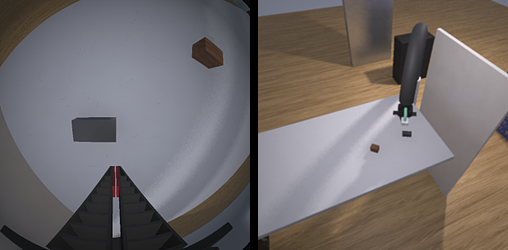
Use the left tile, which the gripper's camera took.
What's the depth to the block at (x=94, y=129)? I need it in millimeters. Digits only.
114
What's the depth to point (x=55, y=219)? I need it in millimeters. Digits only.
215
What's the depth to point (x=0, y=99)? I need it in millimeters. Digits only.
105
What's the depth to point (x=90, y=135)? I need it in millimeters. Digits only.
115
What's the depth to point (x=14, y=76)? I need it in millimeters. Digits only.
102
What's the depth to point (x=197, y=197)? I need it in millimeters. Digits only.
192
